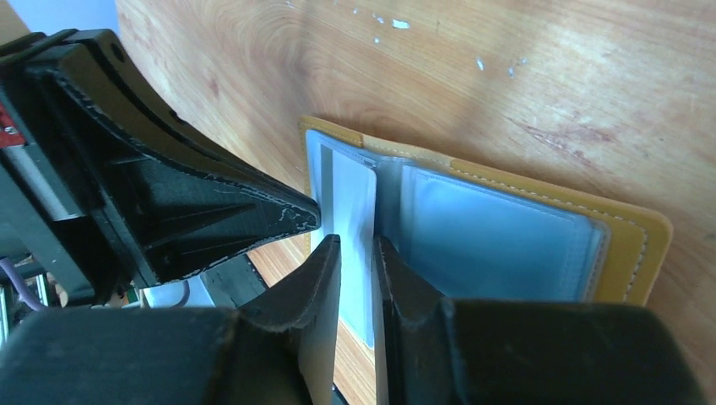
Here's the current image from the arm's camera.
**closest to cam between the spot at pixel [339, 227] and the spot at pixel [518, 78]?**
spot at pixel [518, 78]

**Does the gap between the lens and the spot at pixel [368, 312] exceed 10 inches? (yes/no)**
No.

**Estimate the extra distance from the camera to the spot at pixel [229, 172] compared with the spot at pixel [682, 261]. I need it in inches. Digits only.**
2.7

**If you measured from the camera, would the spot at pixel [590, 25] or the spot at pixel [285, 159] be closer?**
spot at pixel [590, 25]

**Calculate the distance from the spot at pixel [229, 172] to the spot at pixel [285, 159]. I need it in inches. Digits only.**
2.7

